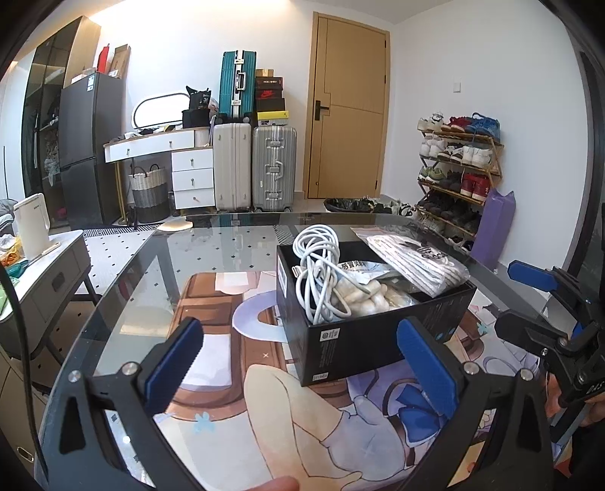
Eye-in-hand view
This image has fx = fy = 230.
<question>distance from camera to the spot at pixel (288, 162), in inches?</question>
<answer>68.1 in</answer>
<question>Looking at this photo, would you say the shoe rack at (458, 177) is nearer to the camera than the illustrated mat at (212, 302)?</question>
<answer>No</answer>
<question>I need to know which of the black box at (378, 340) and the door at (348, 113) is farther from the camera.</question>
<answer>The door</answer>
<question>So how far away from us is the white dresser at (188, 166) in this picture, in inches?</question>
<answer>61.9 in</answer>
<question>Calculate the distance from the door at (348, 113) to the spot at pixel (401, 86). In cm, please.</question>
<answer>69.8 cm</answer>
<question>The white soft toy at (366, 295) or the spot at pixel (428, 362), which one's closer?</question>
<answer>The spot at pixel (428, 362)</answer>
